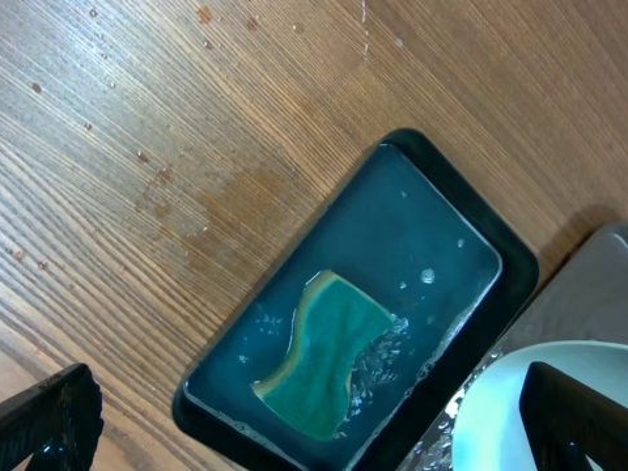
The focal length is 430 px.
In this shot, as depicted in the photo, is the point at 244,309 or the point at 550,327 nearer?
the point at 244,309

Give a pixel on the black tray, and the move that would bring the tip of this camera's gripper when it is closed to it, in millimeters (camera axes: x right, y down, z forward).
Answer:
(520, 267), offset (192, -4, 297)

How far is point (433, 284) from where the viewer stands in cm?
37.2

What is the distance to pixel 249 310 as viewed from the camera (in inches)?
13.01

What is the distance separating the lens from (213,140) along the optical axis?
1.012 ft

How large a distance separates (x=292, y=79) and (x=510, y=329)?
0.983ft

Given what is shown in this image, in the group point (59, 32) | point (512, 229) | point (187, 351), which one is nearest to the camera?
point (59, 32)

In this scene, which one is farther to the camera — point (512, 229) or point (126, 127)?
point (512, 229)

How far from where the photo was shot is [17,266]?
0.931 ft

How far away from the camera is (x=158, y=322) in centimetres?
31.4

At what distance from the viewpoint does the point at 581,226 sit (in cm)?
41.0

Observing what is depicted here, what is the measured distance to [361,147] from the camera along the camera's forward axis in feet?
1.116

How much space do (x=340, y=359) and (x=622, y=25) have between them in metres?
0.401

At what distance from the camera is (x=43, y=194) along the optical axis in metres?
0.283

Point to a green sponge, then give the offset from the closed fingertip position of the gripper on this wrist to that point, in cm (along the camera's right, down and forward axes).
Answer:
[330, 346], offset (1.5, 5.8, 25.7)

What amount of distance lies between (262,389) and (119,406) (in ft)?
0.351

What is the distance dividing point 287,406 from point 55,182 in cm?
24.2

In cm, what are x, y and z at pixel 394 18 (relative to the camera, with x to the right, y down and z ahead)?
(6.3, -17.1, 33.4)

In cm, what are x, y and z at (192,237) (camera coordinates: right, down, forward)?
(-8.9, 0.2, 31.3)
